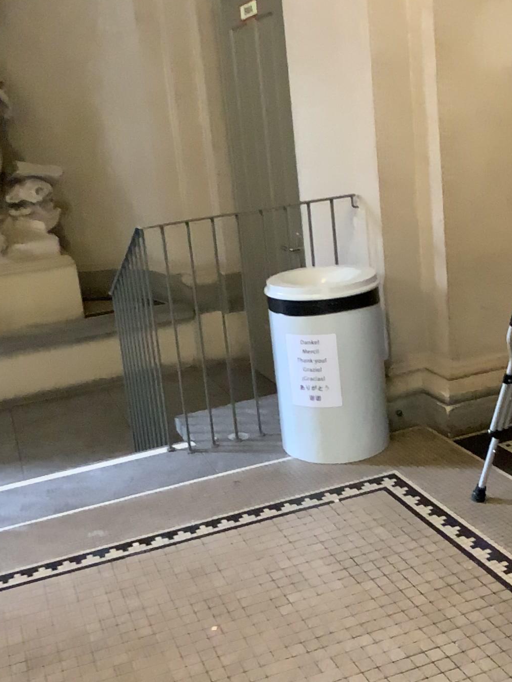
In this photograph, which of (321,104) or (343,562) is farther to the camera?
(321,104)

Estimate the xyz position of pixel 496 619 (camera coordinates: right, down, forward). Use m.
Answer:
(0.64, 0.74, 2.25)

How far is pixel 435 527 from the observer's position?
2716 millimetres

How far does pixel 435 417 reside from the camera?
3.43 metres

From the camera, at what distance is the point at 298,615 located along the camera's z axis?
2339mm

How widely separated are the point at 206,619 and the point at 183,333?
1.36m

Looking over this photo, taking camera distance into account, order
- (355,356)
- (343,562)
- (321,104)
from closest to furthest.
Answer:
(343,562)
(355,356)
(321,104)

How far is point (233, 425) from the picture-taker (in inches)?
146

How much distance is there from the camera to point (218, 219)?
3.43 meters

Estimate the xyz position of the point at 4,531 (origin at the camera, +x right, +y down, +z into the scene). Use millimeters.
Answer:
(-919, 698, 2979)

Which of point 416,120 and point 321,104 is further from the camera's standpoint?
point 321,104

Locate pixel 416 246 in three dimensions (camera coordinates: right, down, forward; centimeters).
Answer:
(66, -39, 339)

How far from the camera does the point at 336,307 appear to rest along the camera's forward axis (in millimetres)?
3096

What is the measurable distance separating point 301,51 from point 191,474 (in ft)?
6.32

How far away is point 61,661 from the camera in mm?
2244

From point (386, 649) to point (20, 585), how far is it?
1.20 meters

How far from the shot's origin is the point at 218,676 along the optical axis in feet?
6.97

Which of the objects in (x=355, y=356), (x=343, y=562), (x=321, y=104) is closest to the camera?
(x=343, y=562)

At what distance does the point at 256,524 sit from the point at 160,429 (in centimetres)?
92

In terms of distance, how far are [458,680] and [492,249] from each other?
1.86m

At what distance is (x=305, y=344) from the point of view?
309cm

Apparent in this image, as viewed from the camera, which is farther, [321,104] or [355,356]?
[321,104]

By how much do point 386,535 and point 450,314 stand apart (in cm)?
108
